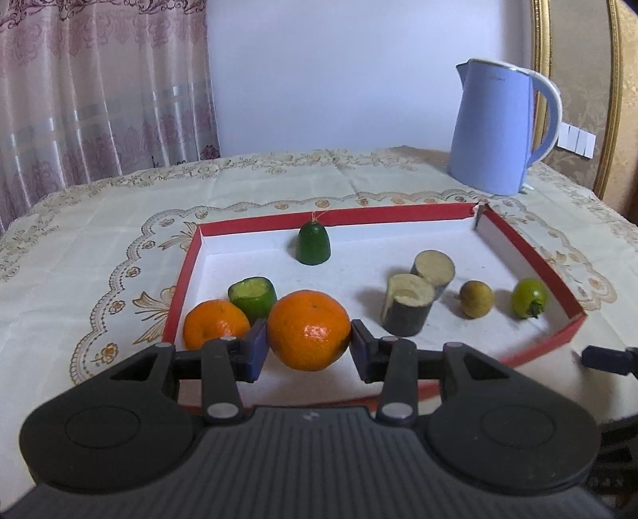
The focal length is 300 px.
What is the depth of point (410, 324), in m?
0.19
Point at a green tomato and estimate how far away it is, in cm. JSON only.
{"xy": [530, 292], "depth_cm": 19.2}
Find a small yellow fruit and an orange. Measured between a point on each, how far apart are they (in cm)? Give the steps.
Small yellow fruit: at (477, 296), depth ≈ 20.0 cm
Orange: at (309, 327), depth ≈ 12.7 cm
Difference in the image plane ≈ 12.8 cm
Depth difference = 20.0 − 12.7 = 7.3 cm
Total distance = √(difference in the image plane² + depth difference²) = √(12.8² + 7.3²) = 14.7 cm
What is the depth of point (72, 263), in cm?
27.4
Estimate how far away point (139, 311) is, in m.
0.22
